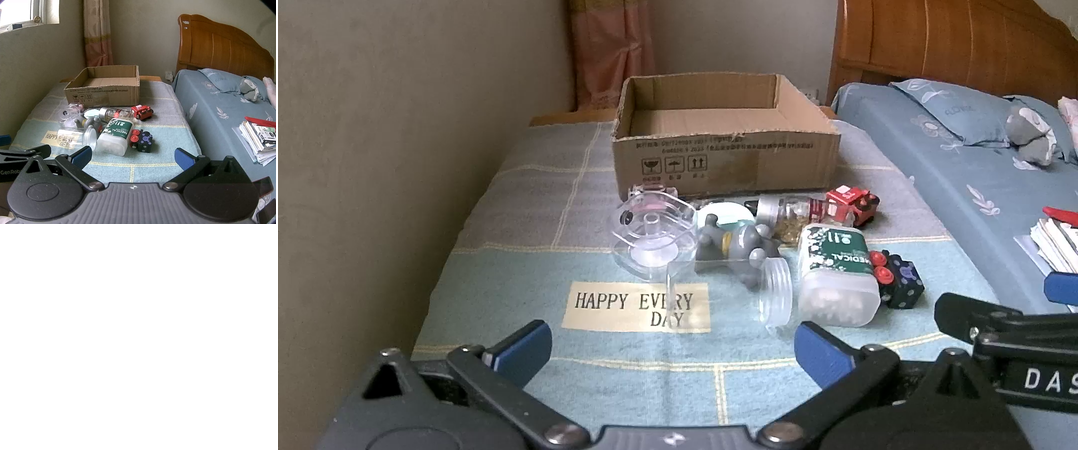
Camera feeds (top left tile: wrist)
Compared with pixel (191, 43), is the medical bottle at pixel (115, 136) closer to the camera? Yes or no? Yes
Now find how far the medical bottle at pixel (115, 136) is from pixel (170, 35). 1318 millimetres
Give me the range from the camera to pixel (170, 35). 1120 millimetres
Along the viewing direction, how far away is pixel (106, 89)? 384 millimetres
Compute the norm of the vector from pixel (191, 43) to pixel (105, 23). 819 millimetres
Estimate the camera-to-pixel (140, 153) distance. 290 millimetres
